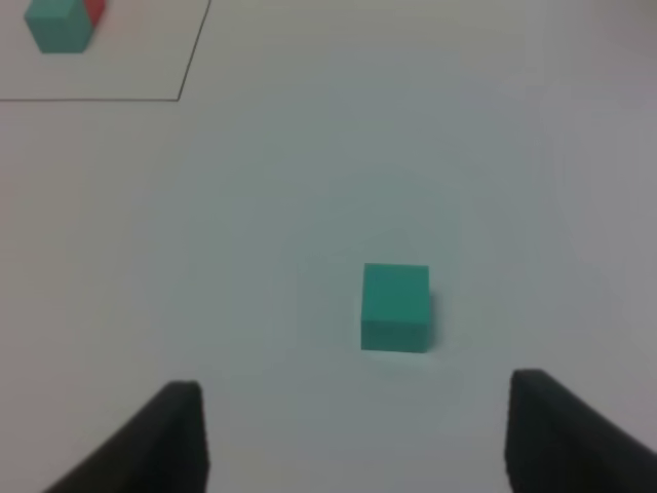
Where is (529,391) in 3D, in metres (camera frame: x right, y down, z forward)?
(0.033, 0.024, 0.106)

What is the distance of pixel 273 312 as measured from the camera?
410 mm

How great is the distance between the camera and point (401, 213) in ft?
1.500

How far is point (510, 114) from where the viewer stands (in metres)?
0.516

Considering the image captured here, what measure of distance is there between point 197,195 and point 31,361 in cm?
16.1

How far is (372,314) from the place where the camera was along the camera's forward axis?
0.366 meters

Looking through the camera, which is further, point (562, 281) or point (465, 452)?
point (562, 281)

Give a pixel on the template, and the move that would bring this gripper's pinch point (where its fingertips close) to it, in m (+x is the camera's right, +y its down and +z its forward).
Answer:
(65,23), offset (-0.238, -0.228, 0.439)

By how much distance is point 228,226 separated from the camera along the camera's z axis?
0.454 metres

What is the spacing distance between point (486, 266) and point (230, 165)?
8.27 inches

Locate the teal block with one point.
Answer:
[395,306]

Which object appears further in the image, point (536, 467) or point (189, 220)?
point (189, 220)

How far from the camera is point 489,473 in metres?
0.345

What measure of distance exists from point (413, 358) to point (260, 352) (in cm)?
9.5

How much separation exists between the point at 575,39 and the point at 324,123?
249 mm

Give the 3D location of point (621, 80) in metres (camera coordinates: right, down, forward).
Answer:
(0.247, -0.142, 0.537)

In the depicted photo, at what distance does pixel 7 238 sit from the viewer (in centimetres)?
45.2

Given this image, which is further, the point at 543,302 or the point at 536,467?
the point at 543,302

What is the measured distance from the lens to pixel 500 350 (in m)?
0.388
